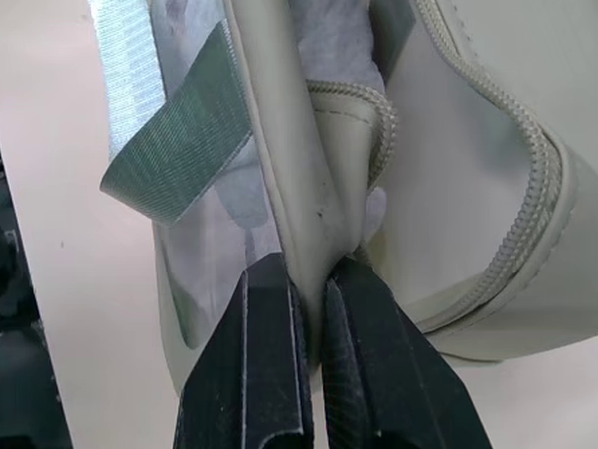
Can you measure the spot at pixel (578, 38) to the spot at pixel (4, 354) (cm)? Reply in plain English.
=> My estimate is 92.1 cm.
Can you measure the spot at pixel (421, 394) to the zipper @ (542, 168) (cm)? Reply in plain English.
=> My estimate is 4.9 cm.
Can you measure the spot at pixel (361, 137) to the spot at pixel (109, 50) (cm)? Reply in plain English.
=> My estimate is 12.1 cm.
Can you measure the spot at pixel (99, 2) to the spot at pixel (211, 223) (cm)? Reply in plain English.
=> My estimate is 9.7 cm.
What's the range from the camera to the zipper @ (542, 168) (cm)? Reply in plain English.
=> Maybe 9.3 cm.
